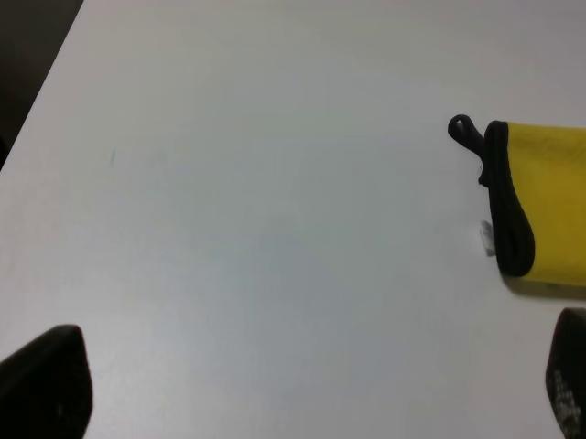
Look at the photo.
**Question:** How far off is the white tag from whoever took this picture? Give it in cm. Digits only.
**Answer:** 39.3

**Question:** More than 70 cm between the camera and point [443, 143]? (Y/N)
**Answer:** N

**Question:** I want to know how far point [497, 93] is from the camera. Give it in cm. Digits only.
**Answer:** 47.4

